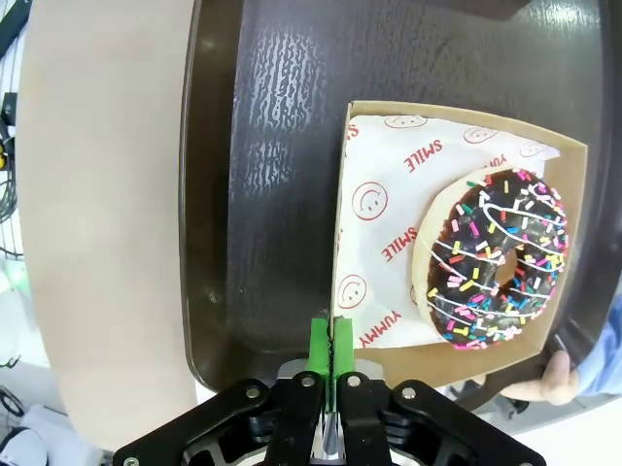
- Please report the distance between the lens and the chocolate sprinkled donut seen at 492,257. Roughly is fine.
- 16 cm
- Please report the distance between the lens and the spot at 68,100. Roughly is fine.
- 32 cm
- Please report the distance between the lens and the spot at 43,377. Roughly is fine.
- 144 cm
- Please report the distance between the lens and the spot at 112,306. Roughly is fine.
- 40 cm
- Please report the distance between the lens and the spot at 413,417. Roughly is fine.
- 9 cm
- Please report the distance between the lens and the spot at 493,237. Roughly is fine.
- 16 cm
